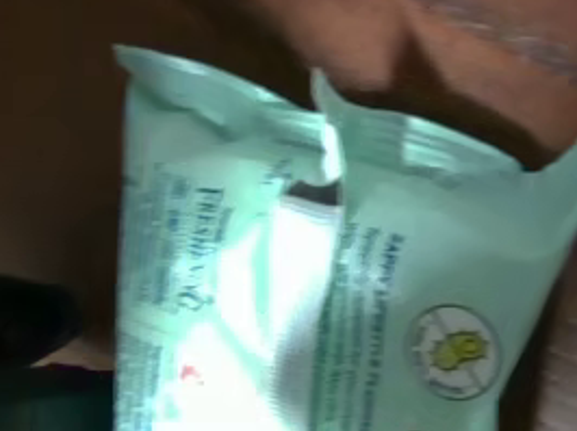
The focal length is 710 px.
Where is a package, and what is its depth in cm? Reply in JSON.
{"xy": [348, 239], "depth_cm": 10.6}
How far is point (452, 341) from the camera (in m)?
0.104
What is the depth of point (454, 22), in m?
0.115
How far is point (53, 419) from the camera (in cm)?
12.0
